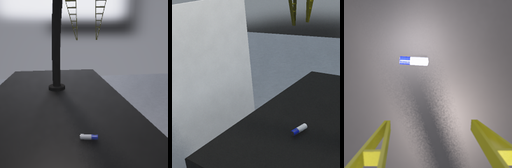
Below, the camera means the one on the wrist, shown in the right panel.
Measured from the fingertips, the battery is twenty-six centimetres away.
